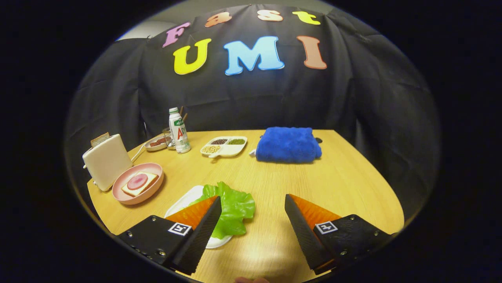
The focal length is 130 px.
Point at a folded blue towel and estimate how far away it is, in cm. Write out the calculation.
Position in the image: (288, 144)
Endpoints: (257, 144), (319, 146)
Size in pixels = sqrt((319 - 257)**2 + (146 - 144)**2) = 62 px
True size ~ 18.4 cm
Distance from the camera = focal length * true size / size in pixels = 130 * 18.4 / 62 = 38.6 cm
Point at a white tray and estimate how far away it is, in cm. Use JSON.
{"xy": [184, 203], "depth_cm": 21.8}
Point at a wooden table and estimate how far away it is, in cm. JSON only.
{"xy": [333, 181], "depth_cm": 25.3}
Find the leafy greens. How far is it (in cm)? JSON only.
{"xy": [231, 208], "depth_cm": 17.9}
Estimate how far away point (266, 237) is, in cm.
14.7
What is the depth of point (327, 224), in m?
0.066
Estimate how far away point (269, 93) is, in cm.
68.6
